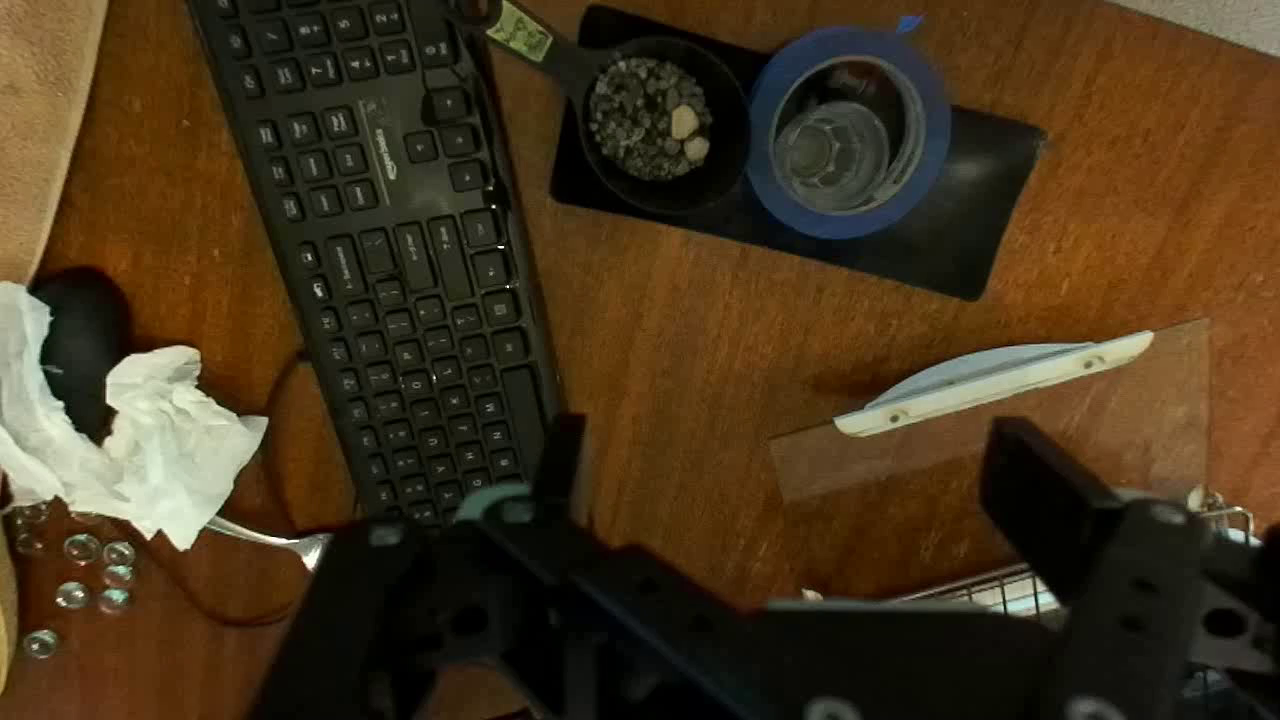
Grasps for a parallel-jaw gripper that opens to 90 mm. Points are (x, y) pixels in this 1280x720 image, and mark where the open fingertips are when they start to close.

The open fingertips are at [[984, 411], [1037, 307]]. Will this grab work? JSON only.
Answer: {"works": true}

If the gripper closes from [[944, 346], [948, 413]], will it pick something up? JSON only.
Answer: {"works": true}

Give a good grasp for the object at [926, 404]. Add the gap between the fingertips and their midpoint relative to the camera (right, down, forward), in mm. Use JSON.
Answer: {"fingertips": [[981, 321], [983, 412]], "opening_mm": 64, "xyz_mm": [216, 3, 467]}

